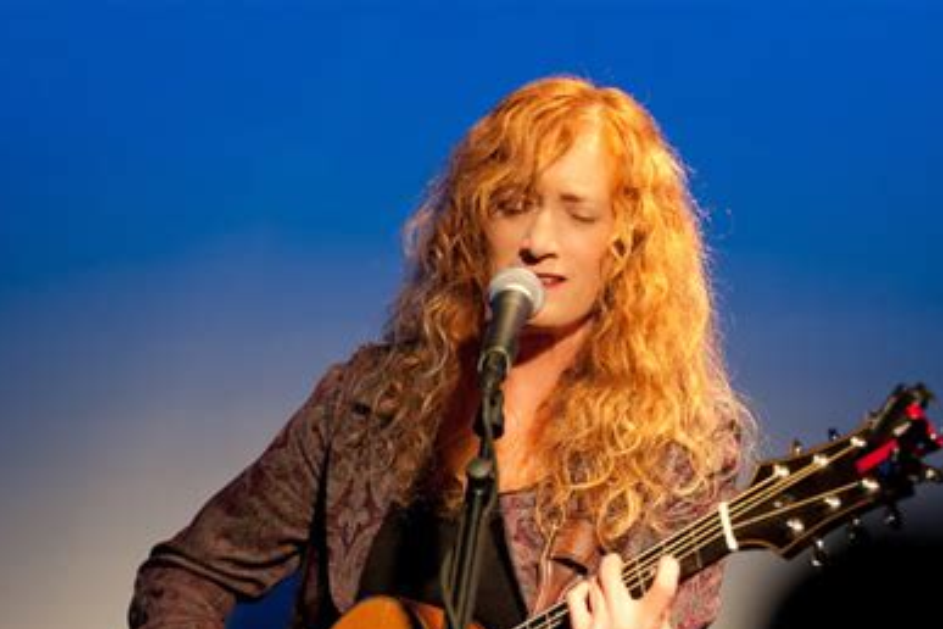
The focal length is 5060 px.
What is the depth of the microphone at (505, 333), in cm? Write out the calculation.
Edges: (515, 266), (500, 385)
Physical span across the line of sight ≈ 11.0 cm
Span in pixels = √((515 - 500)² + (385 - 266)²) = 120 px
Depth = focal length · physical span / span in pixels = 5060 · 11.0 / 120 = 463.8 cm
